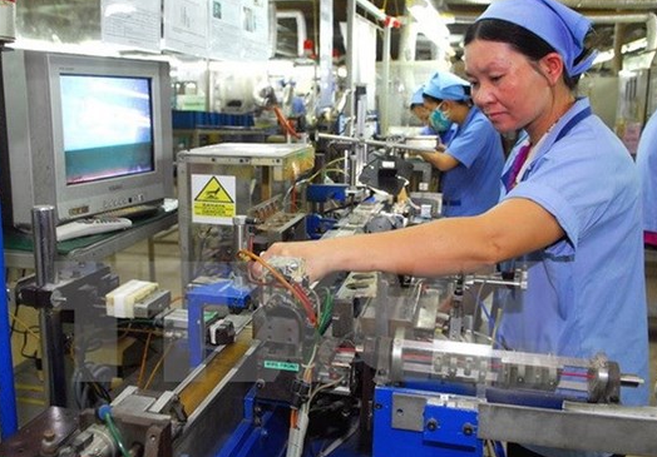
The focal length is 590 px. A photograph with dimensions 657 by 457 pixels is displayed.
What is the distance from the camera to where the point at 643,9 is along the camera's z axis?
555 cm

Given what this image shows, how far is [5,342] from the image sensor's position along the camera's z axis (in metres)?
1.02

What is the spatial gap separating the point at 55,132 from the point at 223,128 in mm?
2838

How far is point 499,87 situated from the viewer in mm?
985

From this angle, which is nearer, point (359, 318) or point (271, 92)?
point (359, 318)

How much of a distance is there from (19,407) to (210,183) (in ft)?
2.40

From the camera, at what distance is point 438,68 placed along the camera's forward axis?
481cm

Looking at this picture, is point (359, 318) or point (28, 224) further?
point (28, 224)

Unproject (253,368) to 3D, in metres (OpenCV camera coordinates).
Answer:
(-0.13, 0.25, 1.04)

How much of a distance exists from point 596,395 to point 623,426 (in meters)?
0.08

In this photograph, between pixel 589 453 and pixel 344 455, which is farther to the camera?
pixel 344 455

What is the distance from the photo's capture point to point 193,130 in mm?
4094

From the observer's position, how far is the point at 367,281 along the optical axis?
1225mm

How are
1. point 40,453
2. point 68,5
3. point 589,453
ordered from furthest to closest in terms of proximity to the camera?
1. point 68,5
2. point 589,453
3. point 40,453

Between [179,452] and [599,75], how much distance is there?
265 inches

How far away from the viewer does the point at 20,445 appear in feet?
2.13

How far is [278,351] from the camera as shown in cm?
101

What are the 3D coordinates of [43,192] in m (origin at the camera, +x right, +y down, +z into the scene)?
(-0.68, -0.09, 1.37)

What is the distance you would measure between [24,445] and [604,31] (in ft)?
26.0

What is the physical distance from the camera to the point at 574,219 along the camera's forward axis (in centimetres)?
90

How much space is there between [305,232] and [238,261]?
0.86 m

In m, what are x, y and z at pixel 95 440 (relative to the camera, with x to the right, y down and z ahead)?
(-0.25, 0.22, 0.62)

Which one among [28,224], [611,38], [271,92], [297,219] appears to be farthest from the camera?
[611,38]
